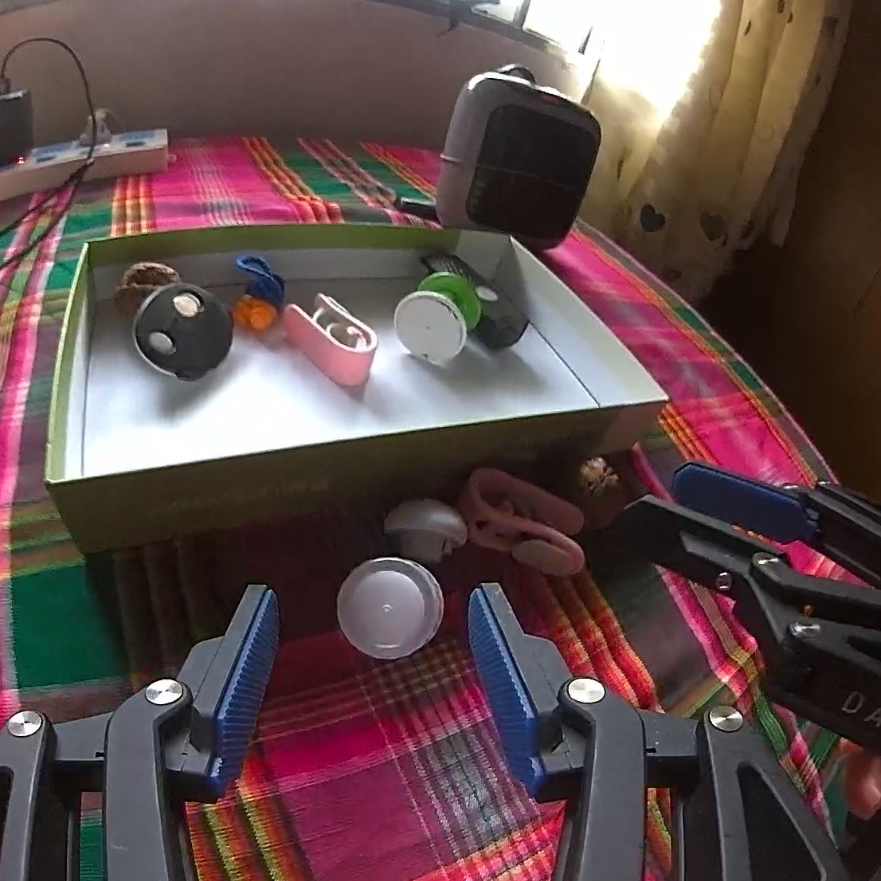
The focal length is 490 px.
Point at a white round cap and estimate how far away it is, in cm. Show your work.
Pixel: (391, 608)
Opposite edges: (336, 608), (443, 608)
Apparent span = 443 - 336 = 107 px
True span: about 2.8 cm
Distance from the camera = focal length * true span / apparent span = 490 * 2.8 / 107 = 12.8 cm
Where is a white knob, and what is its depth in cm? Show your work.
Pixel: (425, 528)
Opposite edges: (398, 548), (452, 509)
Apparent span = sqrt((452 - 398)^2 + (548 - 509)^2) = 67 px
True span: about 2.0 cm
Distance from the camera = focal length * true span / apparent span = 490 * 2.0 / 67 = 14.6 cm
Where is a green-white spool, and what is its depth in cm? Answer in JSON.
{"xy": [437, 321], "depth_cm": 21.0}
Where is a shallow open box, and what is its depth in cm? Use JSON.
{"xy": [294, 480], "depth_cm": 13.9}
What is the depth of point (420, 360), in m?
0.22
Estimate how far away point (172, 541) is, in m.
0.14
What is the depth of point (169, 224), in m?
0.27
